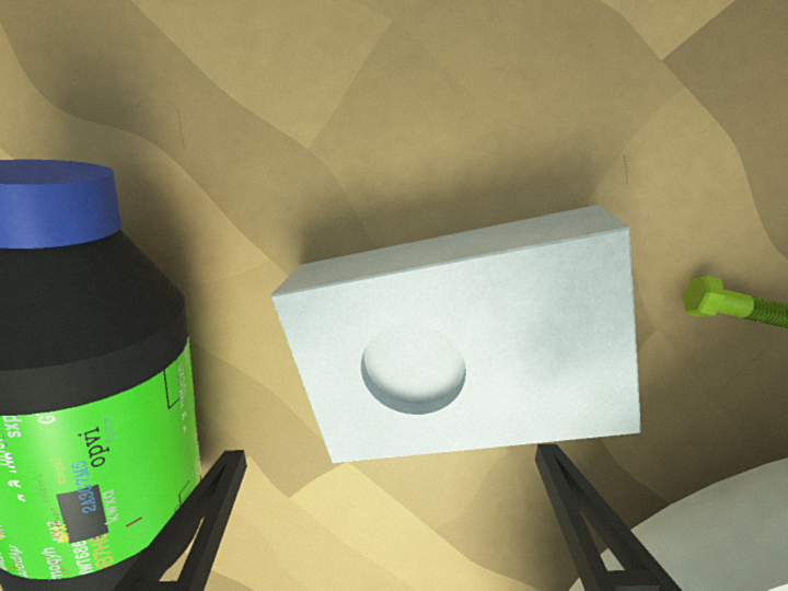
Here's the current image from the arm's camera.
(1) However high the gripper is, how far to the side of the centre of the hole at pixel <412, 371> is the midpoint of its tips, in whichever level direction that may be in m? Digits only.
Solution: 0.006
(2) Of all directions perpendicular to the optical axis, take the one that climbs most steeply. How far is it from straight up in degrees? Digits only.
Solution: 66
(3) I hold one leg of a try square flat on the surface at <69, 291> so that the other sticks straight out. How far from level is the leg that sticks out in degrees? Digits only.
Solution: 34
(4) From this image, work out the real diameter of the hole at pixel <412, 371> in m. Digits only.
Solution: 0.027
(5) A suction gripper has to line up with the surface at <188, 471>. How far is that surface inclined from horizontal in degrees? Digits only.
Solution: 85
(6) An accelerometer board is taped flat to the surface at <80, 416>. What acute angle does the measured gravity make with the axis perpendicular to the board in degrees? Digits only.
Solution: 41
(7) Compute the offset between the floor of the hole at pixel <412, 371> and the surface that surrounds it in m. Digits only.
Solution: 0.005
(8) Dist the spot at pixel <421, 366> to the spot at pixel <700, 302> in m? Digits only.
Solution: 0.070
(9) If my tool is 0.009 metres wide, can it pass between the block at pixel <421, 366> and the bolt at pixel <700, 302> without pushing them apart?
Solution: yes
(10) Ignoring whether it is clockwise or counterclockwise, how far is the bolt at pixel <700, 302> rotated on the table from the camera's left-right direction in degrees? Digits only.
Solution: 12
